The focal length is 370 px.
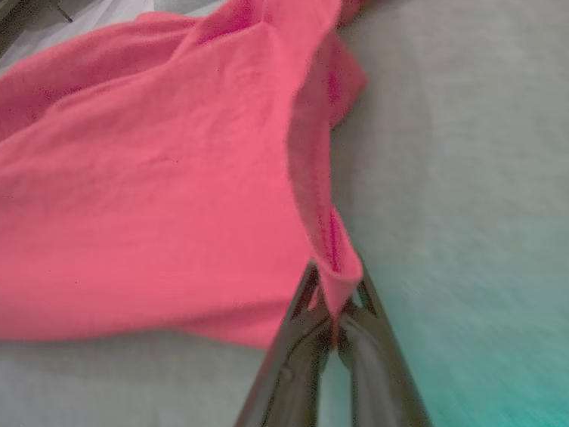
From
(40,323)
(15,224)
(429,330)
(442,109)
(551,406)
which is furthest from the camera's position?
(15,224)

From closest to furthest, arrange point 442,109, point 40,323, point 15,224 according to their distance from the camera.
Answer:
point 442,109 → point 40,323 → point 15,224

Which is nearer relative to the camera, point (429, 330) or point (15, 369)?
point (429, 330)

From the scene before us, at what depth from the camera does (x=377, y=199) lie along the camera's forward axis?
125 mm

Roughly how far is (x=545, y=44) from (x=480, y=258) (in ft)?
0.29

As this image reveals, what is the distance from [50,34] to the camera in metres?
1.94

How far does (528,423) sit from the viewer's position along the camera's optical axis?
0.254ft

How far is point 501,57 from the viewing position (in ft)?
0.43

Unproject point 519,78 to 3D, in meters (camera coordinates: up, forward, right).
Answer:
(0.048, 0.124, 0.083)

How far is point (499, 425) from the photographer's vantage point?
8.0 centimetres

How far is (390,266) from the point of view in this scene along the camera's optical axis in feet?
0.37

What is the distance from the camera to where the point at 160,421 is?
12.4 centimetres

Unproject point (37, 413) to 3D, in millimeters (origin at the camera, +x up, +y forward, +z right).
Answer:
(-78, 150, -96)

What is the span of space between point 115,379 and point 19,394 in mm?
53

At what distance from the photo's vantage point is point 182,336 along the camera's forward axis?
0.13 meters

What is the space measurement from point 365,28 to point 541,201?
0.404ft

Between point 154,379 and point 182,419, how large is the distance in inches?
0.74

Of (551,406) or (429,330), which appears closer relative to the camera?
(551,406)

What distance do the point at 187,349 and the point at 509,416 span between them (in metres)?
0.10

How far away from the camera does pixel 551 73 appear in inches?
4.68

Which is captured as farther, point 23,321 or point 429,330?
point 23,321

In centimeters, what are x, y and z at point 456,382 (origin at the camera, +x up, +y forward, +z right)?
(-4.3, 8.9, 4.4)

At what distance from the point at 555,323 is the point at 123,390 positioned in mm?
139
